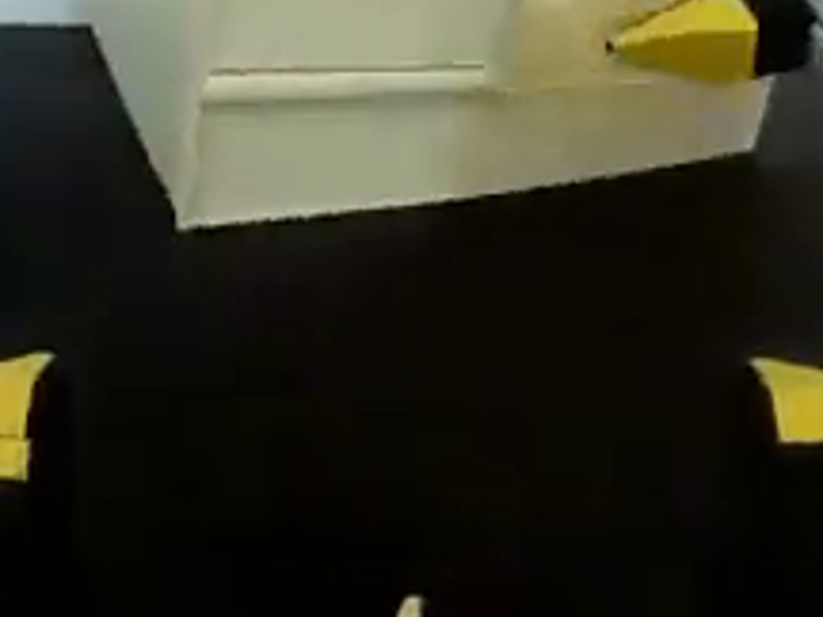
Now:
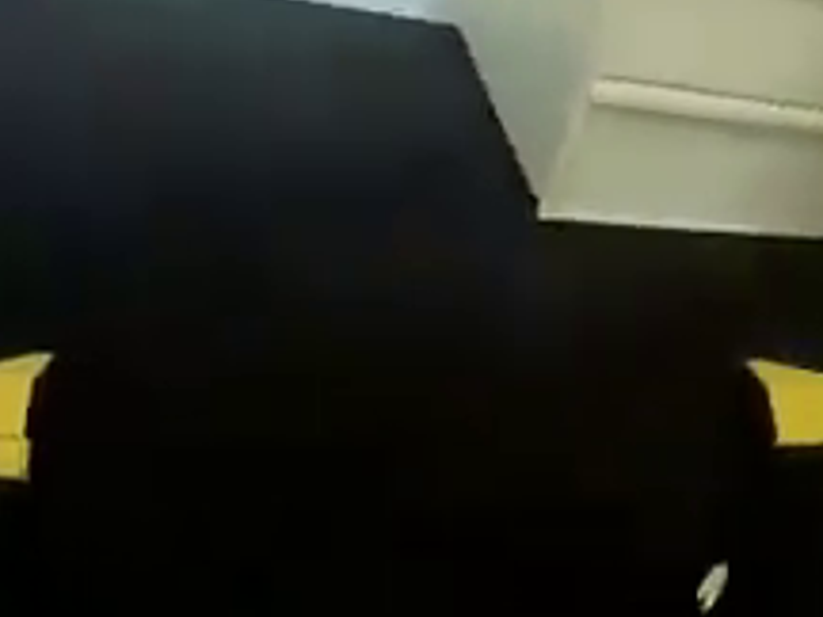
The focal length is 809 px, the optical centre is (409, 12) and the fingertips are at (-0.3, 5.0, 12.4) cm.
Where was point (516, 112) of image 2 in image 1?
[148, 119]
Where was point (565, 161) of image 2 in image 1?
[193, 167]
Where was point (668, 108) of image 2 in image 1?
[280, 95]
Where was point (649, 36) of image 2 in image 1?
[251, 25]
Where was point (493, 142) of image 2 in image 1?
[132, 153]
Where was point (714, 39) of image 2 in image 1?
[316, 15]
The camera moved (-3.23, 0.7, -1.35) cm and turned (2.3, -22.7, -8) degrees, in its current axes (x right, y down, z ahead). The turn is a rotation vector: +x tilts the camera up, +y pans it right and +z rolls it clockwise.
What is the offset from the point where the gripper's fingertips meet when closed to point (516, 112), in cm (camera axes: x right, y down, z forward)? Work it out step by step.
Same point in image 1: (148, 119)
Lens distortion: too large to triangulate
Depth by eye ≈ 36.7 cm
Right of the camera = (x - centre x) * depth / focal length = (516 - 409) * 36.7 / 809 = 4.9 cm
Down from the camera = (y - centre y) * depth / focal length = (112 - 12) * 36.7 / 809 = 4.5 cm
From the fingertips = (right, down, depth) - fingertips = (4.9, 4.5, 36.7) - (-0.3, 5.0, 12.4) = (5.2, -0.5, 24.3) cm
Between the fingers? no
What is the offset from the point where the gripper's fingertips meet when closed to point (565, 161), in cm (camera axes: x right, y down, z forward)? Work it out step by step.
Same point in image 1: (193, 167)
Lens distortion: too large to triangulate
Depth by eye ≈ 29.8 cm
Right of the camera ≈ 5.9 cm
Down from the camera ≈ 5.6 cm
From the fingertips = (right, down, depth) - fingertips = (5.9, 5.6, 29.8) - (-0.3, 5.0, 12.4) = (6.2, 0.6, 17.4) cm
Between the fingers? no
